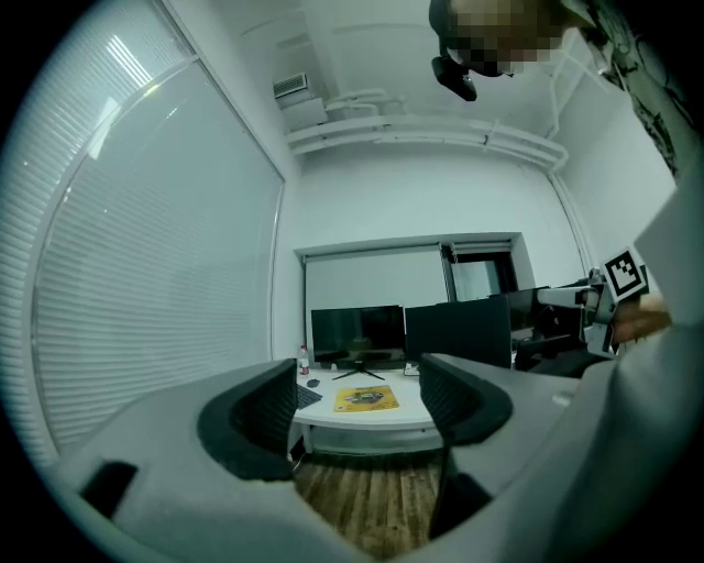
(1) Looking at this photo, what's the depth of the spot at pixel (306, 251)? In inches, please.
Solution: Maybe 57.5 in.
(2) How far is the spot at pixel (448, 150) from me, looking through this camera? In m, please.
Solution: The camera is 1.467 m from the spot at pixel (448, 150).
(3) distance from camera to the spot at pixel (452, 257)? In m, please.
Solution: 1.423 m, roughly.
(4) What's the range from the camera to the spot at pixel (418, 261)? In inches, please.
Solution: The depth is 54.9 in.
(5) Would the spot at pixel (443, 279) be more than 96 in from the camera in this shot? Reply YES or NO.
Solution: NO.
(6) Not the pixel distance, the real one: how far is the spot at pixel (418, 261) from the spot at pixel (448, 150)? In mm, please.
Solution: approx 1422 mm
